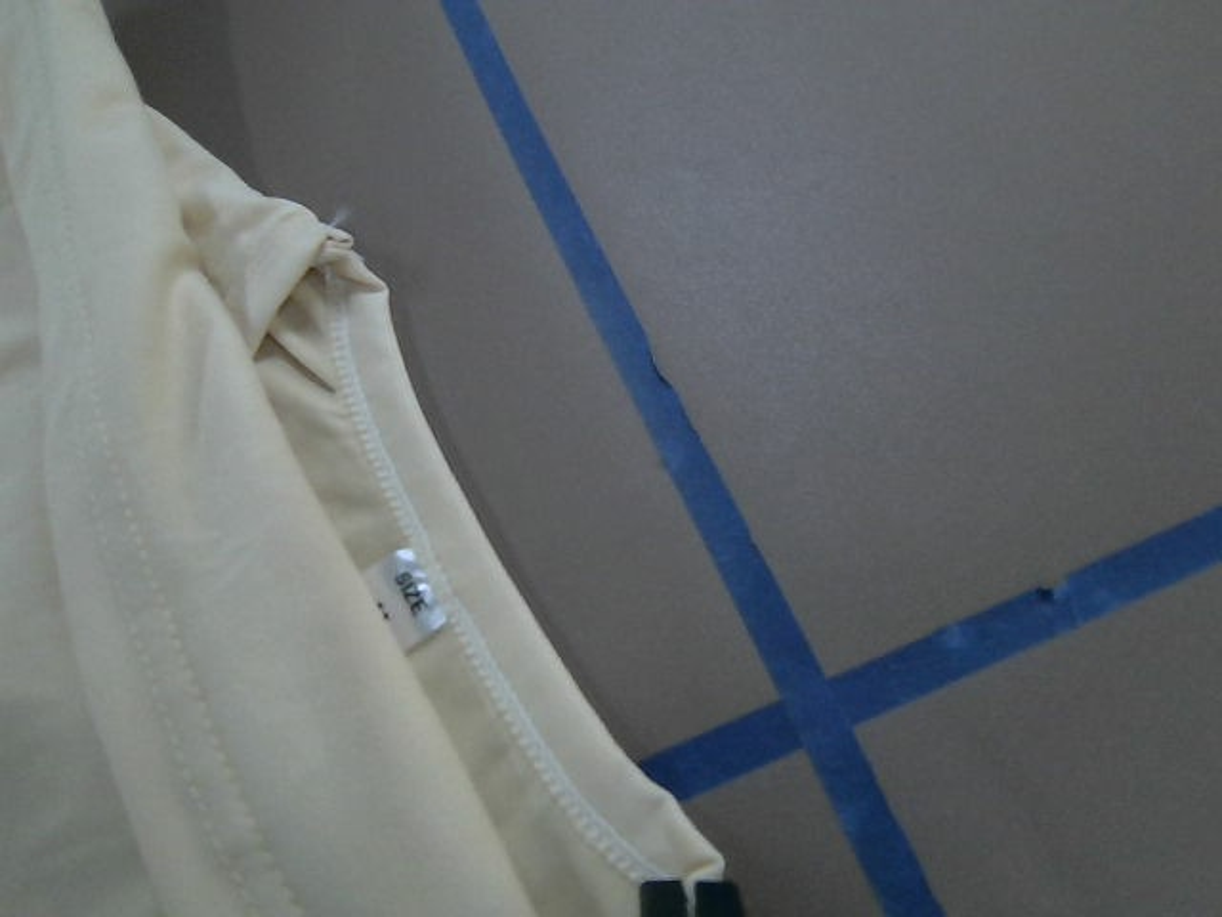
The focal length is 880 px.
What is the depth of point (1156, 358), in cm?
19.4
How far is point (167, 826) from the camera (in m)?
0.16
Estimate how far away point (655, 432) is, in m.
0.20
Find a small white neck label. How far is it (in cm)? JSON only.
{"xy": [405, 600], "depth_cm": 18.9}
